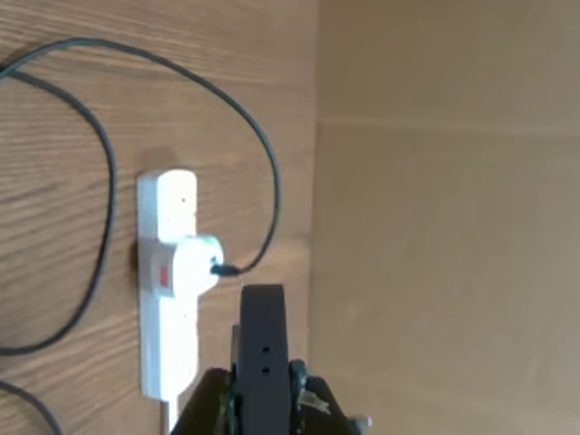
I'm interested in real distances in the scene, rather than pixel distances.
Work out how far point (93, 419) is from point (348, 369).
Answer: 47.5 cm.
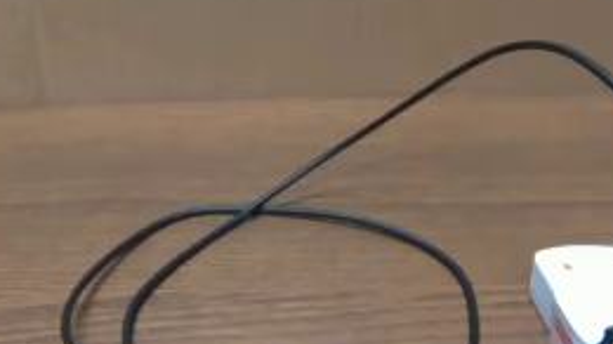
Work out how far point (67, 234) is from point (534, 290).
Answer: 26.6 cm.
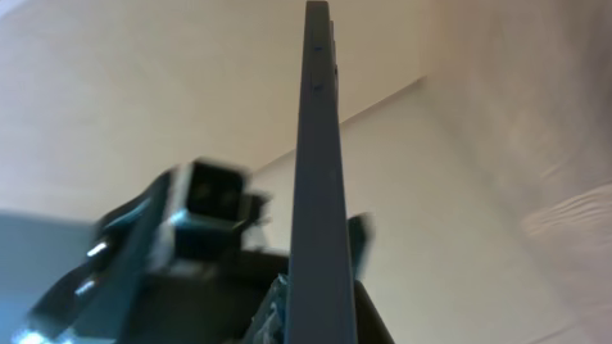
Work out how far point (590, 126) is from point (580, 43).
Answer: 9.3 cm.
